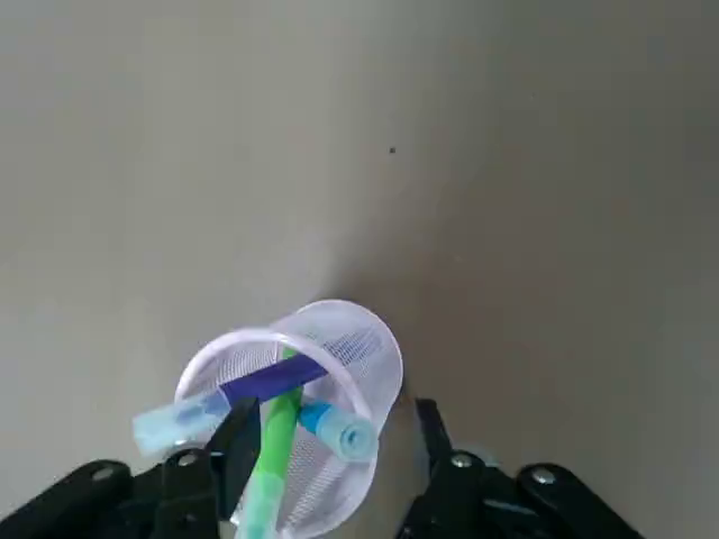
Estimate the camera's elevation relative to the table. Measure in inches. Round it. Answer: 10
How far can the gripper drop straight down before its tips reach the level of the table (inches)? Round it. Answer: 4
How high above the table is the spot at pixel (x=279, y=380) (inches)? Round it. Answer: 3
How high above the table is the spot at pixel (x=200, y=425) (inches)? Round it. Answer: 4
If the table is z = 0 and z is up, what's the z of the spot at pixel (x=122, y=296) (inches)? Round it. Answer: 0
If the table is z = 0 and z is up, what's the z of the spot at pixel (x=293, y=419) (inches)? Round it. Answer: 3
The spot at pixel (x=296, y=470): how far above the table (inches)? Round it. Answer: 3
